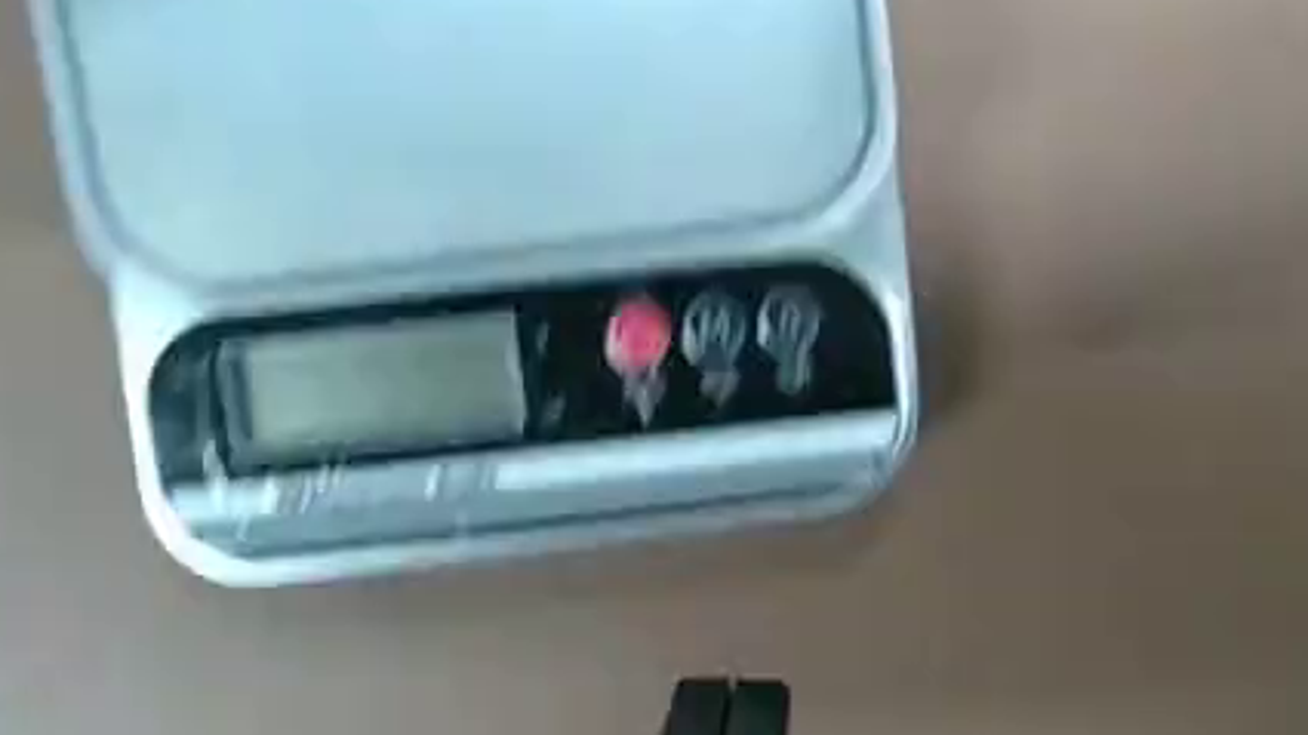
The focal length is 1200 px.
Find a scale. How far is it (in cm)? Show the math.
Pixel: (475, 99)
Edges: (49, 123), (885, 14)
Size in the image = sqrt((885 - 49)**2 + (123 - 14)**2) = 843 px
True size ~ 14.5 cm
Distance = focal length * true size / size in the image = 1200 * 14.5 / 843 = 20.6 cm
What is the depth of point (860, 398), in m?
0.236
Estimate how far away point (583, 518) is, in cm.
23.4
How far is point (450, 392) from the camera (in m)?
0.229
